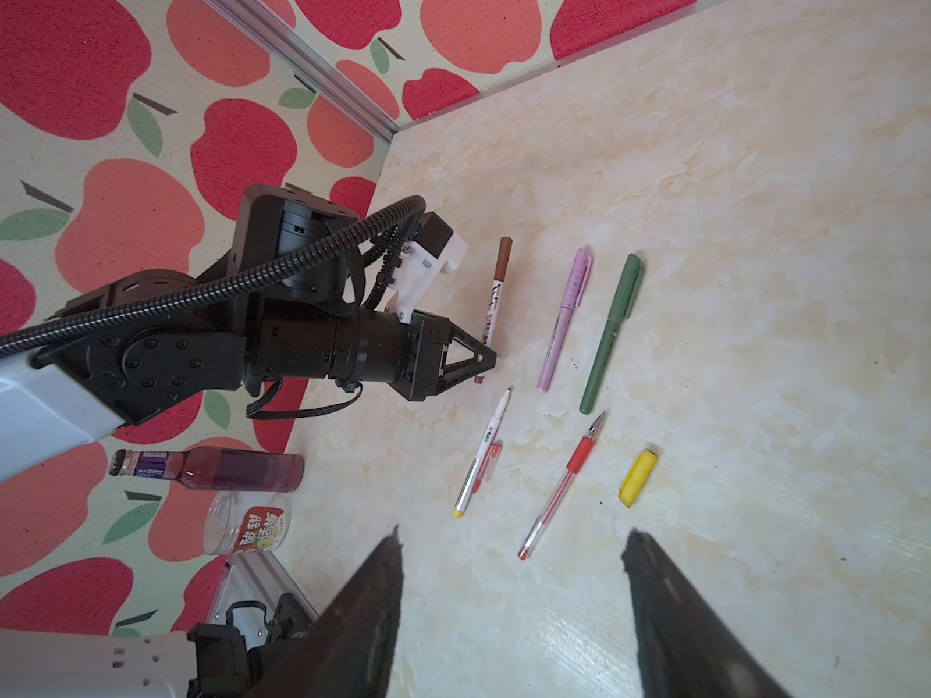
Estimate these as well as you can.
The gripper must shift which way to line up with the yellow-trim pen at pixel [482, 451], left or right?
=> Pretty sure it's left.
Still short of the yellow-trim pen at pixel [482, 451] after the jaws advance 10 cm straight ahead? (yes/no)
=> yes
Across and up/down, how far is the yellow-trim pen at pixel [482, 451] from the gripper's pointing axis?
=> It's 2.8 cm to the left and 19.0 cm down.
